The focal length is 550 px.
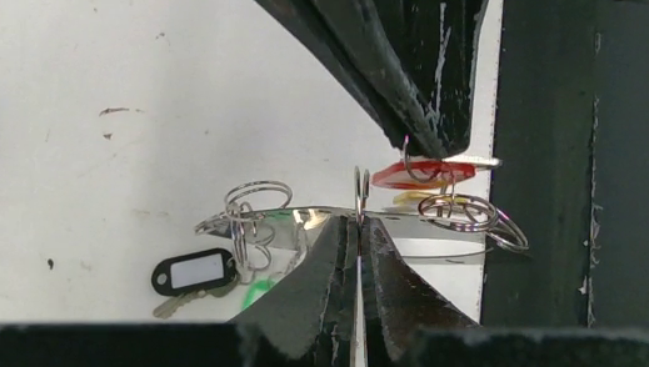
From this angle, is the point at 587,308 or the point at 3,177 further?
the point at 3,177

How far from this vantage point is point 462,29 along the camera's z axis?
11.9cm

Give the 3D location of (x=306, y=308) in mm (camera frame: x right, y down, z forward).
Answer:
(-3, 19, 85)

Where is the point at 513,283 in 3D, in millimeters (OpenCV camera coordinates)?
(109, 58, 308)

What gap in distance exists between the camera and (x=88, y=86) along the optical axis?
34.4cm

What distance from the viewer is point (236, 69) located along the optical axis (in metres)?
0.340

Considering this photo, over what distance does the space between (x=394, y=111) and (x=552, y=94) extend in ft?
0.821

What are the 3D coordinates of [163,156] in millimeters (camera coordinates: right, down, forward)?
(-96, -16, 332)

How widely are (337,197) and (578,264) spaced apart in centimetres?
14.7

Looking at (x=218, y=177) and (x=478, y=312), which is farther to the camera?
(x=218, y=177)

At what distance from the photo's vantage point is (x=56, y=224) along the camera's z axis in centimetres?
32.8

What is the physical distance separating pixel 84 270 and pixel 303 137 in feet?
0.481

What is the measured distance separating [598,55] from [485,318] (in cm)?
18.1

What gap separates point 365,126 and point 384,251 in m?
0.221

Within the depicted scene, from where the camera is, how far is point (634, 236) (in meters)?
0.309

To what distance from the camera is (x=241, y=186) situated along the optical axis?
0.325 meters

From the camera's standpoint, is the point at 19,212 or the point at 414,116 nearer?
the point at 414,116

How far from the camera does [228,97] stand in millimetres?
337

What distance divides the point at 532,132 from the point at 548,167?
0.024 m

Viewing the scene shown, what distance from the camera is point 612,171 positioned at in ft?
1.039

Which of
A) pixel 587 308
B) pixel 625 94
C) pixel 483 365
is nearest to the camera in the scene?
pixel 483 365

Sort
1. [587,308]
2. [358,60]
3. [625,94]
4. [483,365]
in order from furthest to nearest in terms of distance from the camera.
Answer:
1. [625,94]
2. [587,308]
3. [358,60]
4. [483,365]

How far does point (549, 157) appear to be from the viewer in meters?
0.320
